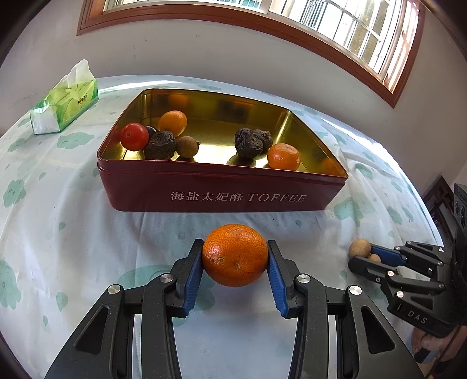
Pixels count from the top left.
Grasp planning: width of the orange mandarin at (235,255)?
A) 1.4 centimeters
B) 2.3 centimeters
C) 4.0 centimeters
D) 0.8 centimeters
C
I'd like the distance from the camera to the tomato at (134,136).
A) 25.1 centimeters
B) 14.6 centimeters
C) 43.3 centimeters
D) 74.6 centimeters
B
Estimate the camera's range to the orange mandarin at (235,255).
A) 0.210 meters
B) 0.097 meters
B
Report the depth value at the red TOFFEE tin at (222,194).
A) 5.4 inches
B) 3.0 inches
A
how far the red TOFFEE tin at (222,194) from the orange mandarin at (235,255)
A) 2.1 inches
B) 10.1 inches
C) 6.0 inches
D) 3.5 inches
A
